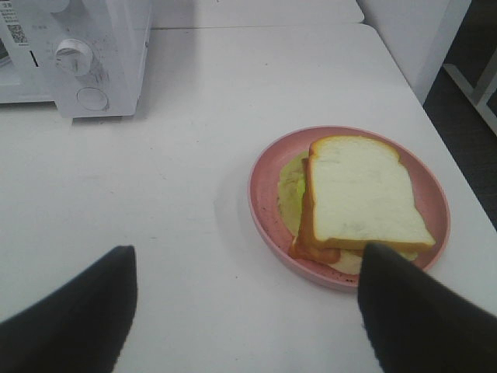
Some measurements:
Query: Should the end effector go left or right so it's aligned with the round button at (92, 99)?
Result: left
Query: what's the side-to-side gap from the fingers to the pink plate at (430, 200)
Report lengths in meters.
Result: right 0.204
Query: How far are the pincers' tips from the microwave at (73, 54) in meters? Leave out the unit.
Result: 0.384
